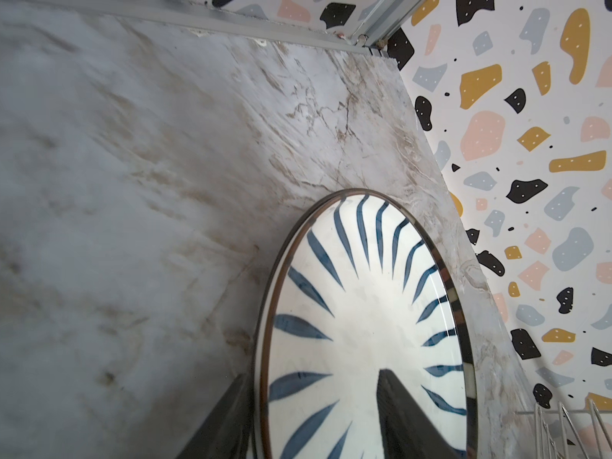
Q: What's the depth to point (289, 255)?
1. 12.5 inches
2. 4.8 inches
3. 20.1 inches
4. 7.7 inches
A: 2.
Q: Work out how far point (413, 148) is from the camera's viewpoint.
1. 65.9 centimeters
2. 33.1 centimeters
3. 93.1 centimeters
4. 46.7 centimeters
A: 2.
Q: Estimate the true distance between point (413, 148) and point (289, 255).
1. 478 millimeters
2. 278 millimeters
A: 2.
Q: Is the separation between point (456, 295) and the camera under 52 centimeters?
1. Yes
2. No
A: 1.
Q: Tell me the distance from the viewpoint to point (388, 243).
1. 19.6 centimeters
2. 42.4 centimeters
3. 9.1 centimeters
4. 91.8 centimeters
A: 1.
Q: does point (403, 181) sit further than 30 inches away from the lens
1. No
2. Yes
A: 1.
